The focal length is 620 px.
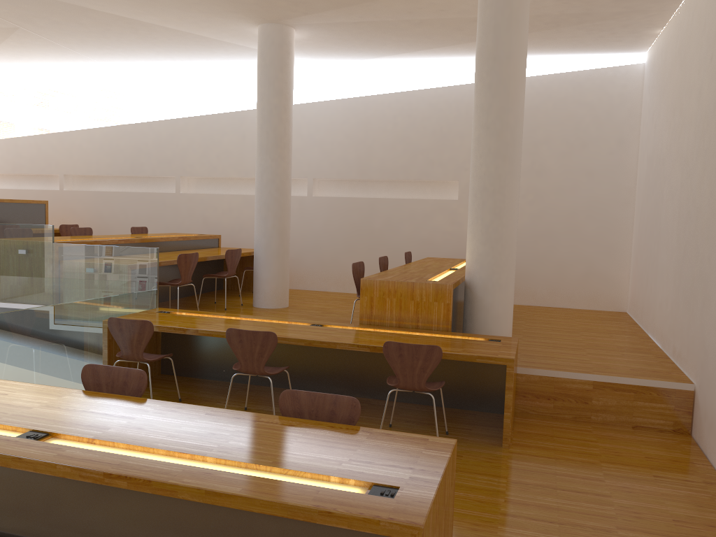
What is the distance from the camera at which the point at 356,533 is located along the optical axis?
1.88m

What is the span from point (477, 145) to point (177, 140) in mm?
5859

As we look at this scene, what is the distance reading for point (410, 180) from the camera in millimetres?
8819

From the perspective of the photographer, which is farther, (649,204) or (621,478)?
(649,204)

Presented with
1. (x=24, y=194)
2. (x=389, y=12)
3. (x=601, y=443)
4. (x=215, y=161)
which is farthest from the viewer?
(x=24, y=194)

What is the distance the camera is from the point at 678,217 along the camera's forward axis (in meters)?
5.32

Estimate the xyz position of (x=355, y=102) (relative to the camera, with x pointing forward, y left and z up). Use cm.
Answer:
(876, 3, 235)

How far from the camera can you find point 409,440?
8.18 feet

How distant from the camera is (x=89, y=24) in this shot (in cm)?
771

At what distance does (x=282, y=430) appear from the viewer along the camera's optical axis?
8.42ft

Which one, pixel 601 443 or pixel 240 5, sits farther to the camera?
pixel 240 5

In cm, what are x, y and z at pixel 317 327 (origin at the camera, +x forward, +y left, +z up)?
(492, 32, -47)

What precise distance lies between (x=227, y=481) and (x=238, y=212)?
25.0ft

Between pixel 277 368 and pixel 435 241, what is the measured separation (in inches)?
179

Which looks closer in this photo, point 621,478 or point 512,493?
point 512,493

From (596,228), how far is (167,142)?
21.1ft

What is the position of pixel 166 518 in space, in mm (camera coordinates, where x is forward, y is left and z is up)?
(2067, 637, -833)

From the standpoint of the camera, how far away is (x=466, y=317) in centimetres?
541

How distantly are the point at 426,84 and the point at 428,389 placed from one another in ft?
18.7

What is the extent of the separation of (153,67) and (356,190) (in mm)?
3617

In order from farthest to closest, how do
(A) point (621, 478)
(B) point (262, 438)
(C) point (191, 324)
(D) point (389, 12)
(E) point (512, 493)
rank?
(D) point (389, 12)
(C) point (191, 324)
(A) point (621, 478)
(E) point (512, 493)
(B) point (262, 438)

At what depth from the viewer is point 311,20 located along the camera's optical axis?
684 centimetres

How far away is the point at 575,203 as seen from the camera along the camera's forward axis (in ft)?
26.4
